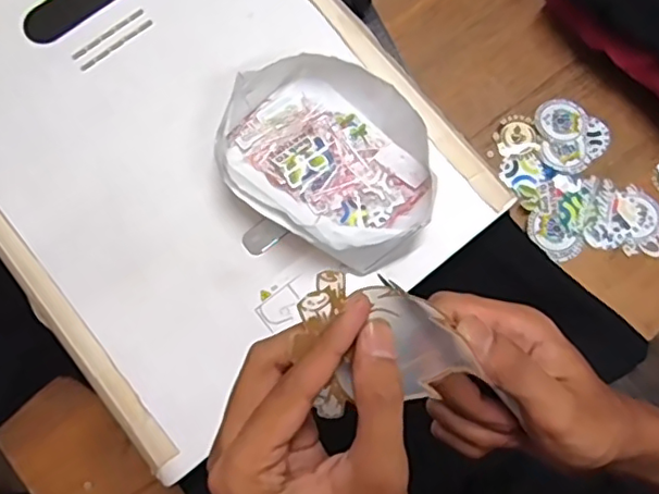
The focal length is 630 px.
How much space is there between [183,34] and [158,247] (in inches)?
8.32

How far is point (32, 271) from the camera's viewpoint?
0.567 meters

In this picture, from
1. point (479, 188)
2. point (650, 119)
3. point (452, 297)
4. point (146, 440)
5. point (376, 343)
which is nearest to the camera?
point (376, 343)

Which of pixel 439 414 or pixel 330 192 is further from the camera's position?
pixel 330 192

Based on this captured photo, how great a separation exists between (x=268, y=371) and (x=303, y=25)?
43.1 centimetres

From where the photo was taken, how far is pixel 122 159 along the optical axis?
58.9 cm

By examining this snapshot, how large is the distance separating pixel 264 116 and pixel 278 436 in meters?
0.386

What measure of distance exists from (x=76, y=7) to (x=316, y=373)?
52.6cm

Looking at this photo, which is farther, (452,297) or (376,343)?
(452,297)

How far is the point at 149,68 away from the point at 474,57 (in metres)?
0.408

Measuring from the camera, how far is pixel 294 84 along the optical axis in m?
0.603

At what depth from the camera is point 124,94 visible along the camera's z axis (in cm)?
60.5

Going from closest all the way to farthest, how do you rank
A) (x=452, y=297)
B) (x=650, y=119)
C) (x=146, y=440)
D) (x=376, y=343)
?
(x=376, y=343)
(x=452, y=297)
(x=146, y=440)
(x=650, y=119)

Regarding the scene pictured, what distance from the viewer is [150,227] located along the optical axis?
1.887 feet

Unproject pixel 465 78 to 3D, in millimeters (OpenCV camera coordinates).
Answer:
(168, -207, 782)

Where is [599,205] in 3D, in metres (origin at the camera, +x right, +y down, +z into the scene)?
(0.315, -0.049, 0.741)

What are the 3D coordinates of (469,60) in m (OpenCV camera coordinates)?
(0.173, -0.232, 0.788)

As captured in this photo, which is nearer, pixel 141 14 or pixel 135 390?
pixel 135 390

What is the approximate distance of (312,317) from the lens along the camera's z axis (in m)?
0.276

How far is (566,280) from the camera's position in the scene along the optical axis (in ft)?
2.261

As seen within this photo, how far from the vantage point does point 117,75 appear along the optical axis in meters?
0.610

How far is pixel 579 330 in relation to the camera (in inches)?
27.26

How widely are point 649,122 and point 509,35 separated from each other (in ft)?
0.660
